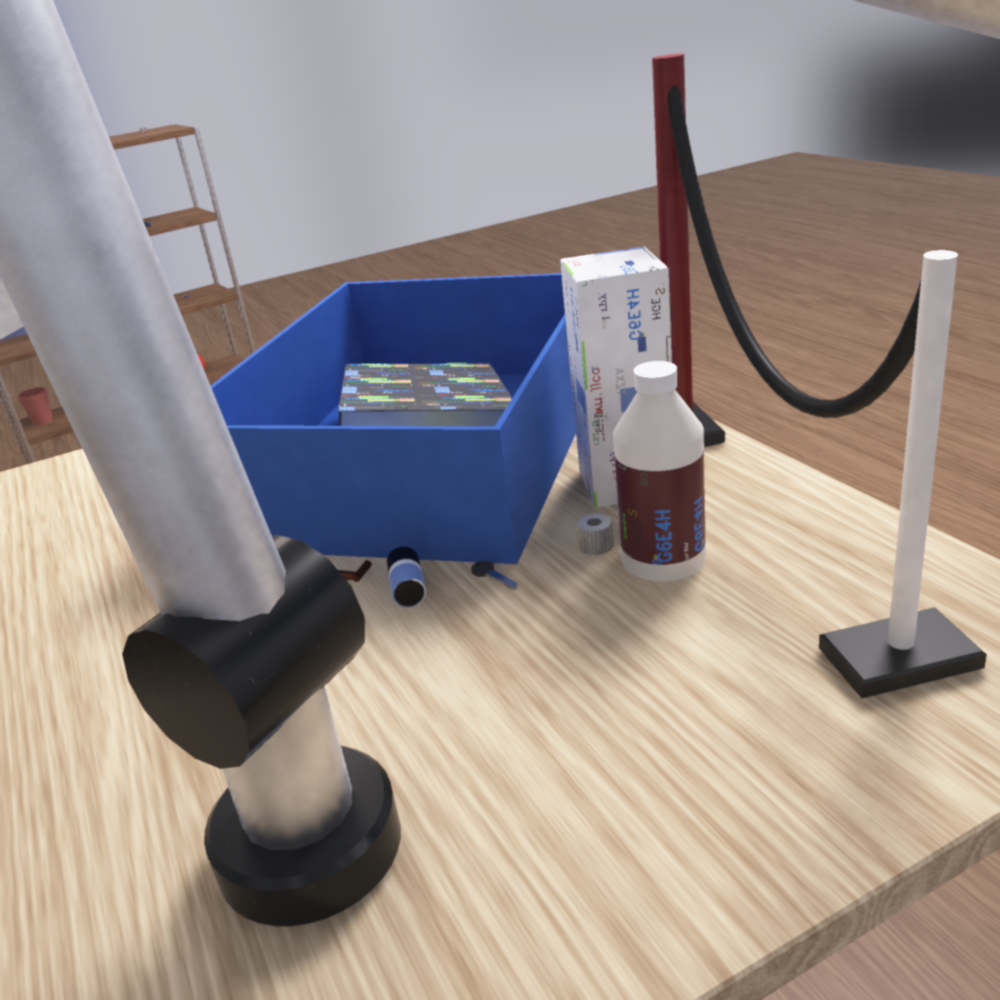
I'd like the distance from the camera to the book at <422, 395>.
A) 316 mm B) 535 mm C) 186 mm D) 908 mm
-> D
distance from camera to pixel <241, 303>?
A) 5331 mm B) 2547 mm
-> B
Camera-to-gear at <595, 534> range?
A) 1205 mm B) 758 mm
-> B
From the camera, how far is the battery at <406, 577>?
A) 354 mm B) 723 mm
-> B
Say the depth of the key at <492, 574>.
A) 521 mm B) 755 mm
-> B
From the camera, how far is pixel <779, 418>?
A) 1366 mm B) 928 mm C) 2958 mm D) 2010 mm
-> C
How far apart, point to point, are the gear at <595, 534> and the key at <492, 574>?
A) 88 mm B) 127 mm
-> A
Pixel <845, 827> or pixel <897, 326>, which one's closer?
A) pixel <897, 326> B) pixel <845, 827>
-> B
